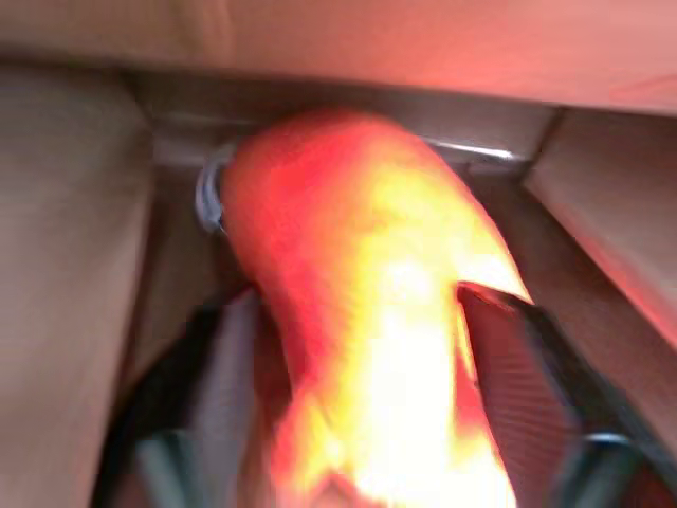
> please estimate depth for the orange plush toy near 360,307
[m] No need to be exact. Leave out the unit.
0.09
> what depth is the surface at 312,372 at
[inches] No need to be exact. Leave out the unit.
3
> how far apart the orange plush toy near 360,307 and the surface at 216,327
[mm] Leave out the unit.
29
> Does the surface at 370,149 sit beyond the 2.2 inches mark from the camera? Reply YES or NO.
YES
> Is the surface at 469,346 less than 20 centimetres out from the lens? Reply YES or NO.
YES
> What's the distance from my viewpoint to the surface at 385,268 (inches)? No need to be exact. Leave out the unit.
4
